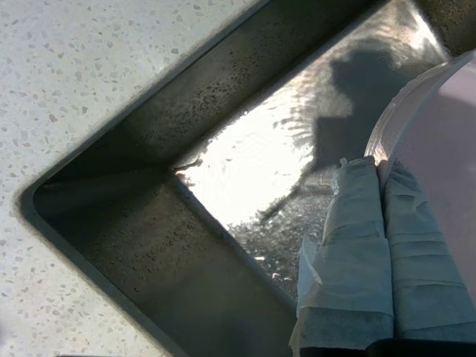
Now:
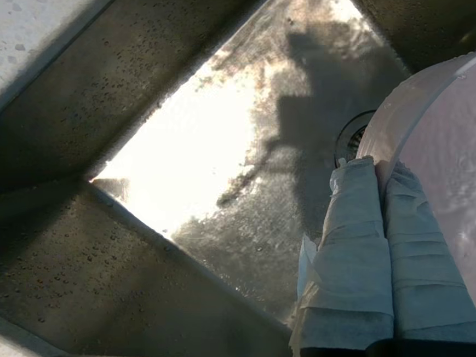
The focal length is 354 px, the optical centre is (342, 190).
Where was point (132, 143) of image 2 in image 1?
[216, 143]
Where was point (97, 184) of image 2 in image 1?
[180, 176]
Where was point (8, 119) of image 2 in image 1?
[146, 111]
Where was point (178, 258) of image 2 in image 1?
[239, 254]
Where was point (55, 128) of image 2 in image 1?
[168, 123]
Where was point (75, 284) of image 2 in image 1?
[160, 263]
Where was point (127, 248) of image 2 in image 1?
[199, 238]
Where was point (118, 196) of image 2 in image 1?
[195, 189]
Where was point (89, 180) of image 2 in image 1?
[174, 172]
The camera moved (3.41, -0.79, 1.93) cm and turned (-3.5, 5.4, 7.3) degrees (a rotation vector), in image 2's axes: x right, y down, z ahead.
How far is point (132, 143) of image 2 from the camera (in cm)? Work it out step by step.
Match in image 1: (216, 143)
Lens distortion: small
With the camera's turn undone = (216, 143) rotated by (3.5, -5.4, -7.3) degrees = (169, 138)
Parallax in x = 169 - 132 = 37 px
Pixels from centre = 169 - 342 = -173 px
Depth = (focal length · move right - pixels from centre · move ahead) / parallax = (354 · 3.41 - (-173) · 1.93) / 37 = (1207.14 - (-333.89)) / 37 = 1541.03 / 37 = 41.6 cm
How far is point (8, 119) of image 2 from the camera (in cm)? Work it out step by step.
Match in image 1: (146, 111)
Lens distortion: small
With the camera's turn undone = (146, 111) rotated by (3.5, -5.4, -7.3) degrees = (86, 112)
Parallax in x = 86 - 8 = 78 px
Pixels from centre = 86 - 342 = -256 px
Depth = (focal length · move right - pixels from centre · move ahead) / parallax = (354 · 3.41 - (-256) · 1.93) / 78 = (1207.14 - (-494.08)) / 78 = 1701.22 / 78 = 21.8 cm
